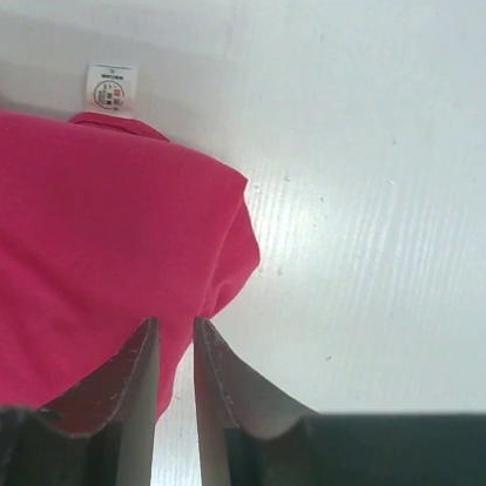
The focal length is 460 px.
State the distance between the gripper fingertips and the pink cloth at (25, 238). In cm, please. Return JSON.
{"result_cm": 9.6}

